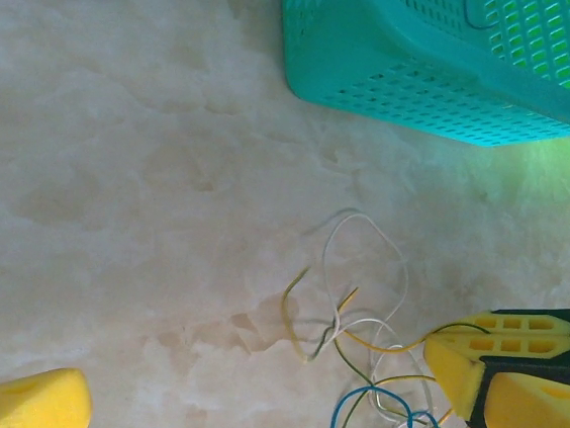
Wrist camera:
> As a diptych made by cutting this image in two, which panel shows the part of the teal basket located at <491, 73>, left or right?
right
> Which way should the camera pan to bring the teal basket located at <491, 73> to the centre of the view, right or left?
right
